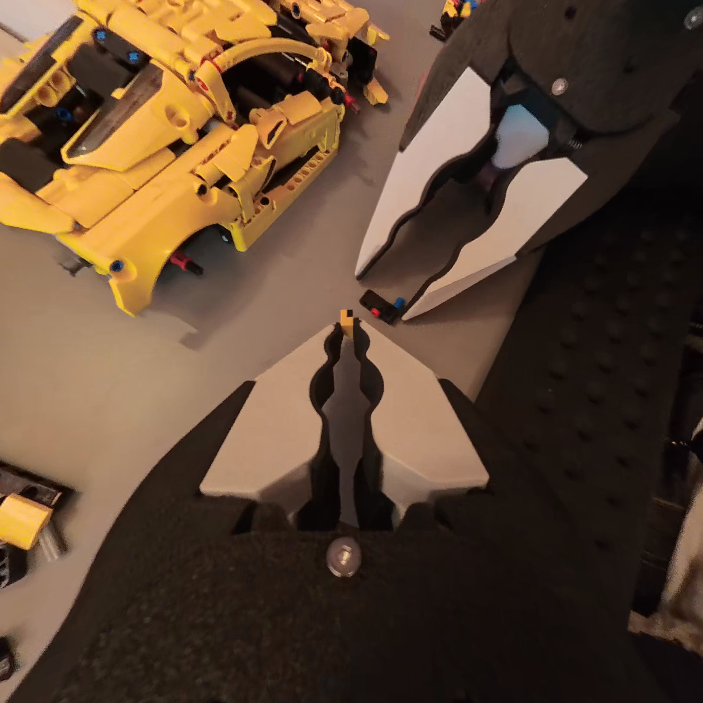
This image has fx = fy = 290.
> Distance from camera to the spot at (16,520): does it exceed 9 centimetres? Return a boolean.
true
